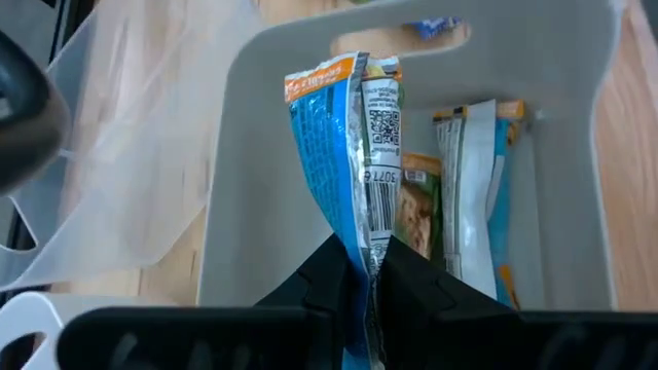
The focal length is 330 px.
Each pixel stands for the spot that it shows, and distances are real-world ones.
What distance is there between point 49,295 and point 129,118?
16.5 centimetres

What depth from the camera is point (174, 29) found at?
0.907ft

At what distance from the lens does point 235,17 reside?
0.844ft

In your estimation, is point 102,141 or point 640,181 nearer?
point 640,181

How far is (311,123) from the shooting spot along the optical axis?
0.093m

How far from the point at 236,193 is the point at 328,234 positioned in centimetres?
6.7

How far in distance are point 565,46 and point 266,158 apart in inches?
5.13

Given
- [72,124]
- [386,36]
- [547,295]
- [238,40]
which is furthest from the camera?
[72,124]

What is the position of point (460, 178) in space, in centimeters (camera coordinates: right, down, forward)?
(6.0, -0.5, 15.6)

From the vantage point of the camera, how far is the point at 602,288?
0.113 meters

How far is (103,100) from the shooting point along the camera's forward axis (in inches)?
11.26

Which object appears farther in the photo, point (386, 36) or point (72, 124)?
point (72, 124)

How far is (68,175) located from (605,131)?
1.239 feet

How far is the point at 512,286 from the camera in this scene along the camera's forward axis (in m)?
0.155

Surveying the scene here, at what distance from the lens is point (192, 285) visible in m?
0.222

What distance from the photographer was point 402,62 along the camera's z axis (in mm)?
150

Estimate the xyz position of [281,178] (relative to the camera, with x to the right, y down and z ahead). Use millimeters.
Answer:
(-27, -6, 176)
